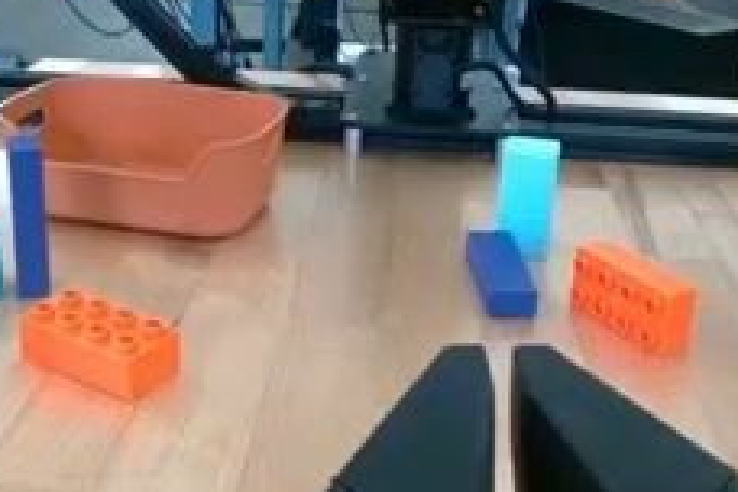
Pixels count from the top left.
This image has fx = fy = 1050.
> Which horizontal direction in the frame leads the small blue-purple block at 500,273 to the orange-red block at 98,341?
Left.
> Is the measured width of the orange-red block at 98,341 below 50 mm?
Yes.
